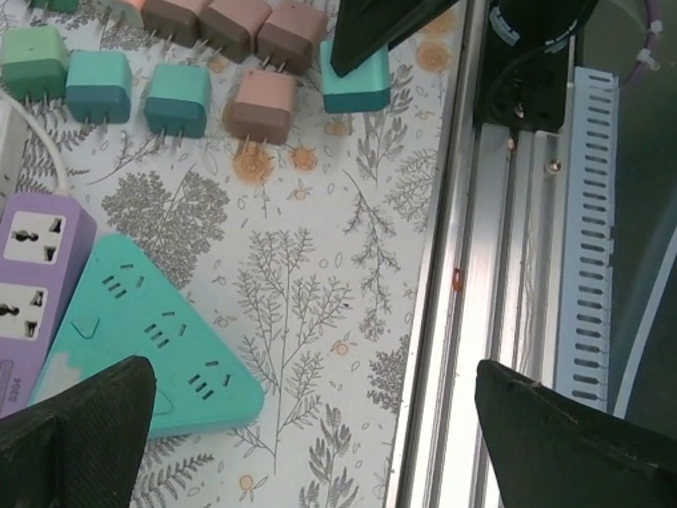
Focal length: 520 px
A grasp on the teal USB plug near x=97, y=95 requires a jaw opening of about 4 centimetres.
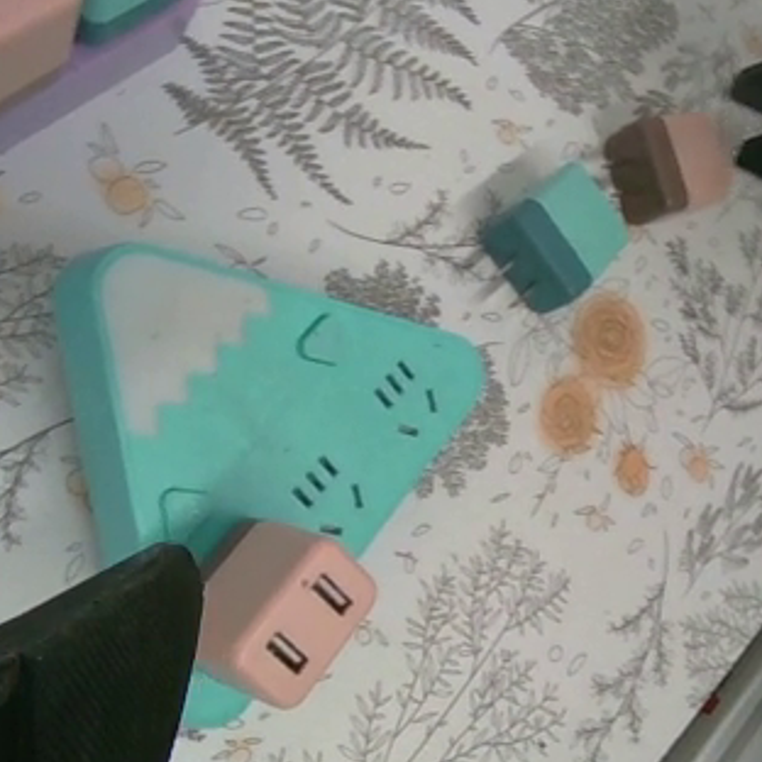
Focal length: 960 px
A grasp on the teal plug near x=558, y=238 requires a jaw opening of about 5 centimetres.
